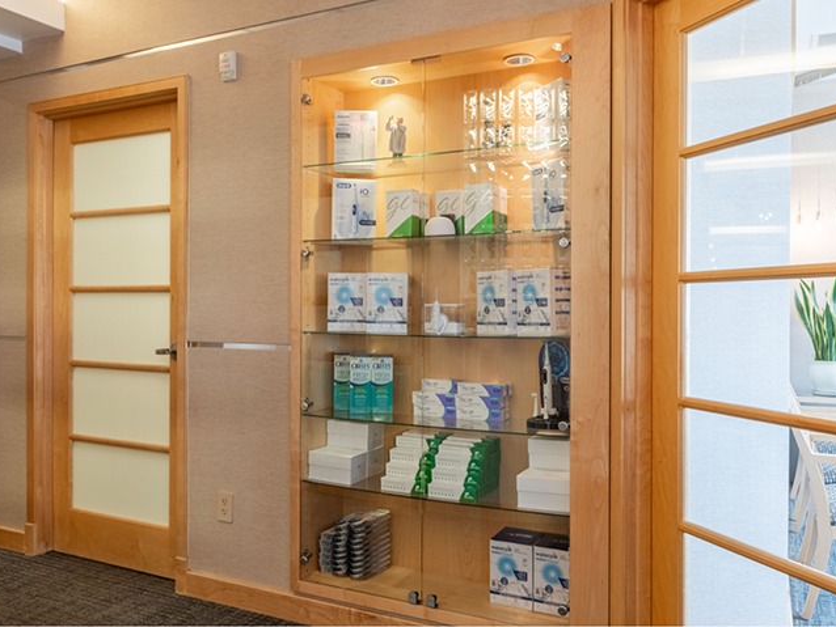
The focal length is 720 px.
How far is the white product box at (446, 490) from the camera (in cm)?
261.5
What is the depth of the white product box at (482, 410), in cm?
259.2
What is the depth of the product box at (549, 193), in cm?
242.0
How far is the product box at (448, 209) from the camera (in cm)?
260.5
